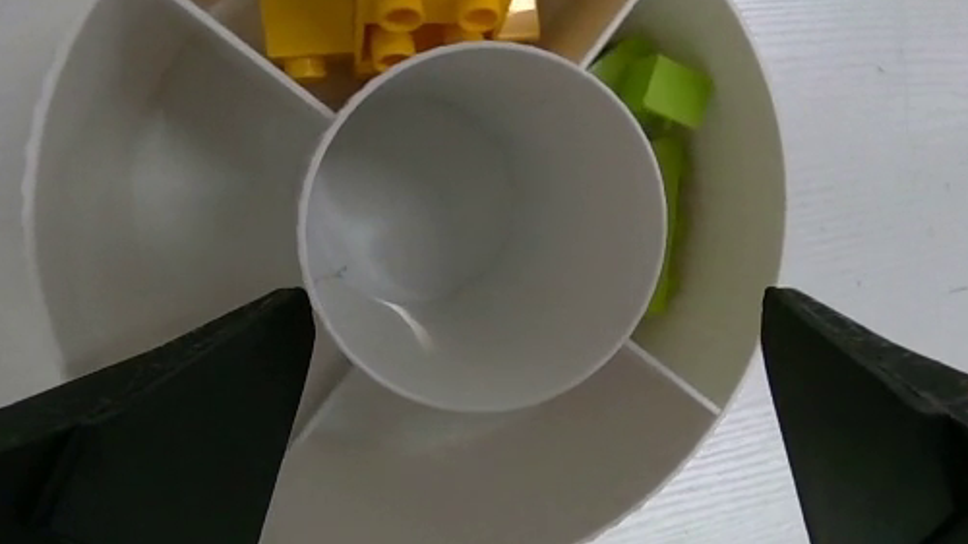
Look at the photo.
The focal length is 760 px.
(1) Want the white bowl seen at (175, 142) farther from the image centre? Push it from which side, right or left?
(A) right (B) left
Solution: (A)
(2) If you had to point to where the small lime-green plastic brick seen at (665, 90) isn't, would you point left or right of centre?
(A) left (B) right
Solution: (A)
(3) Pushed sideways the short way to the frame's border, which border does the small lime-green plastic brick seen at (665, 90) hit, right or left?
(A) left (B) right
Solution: (B)
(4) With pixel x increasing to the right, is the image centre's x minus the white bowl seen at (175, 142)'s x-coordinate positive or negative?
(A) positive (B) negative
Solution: (A)
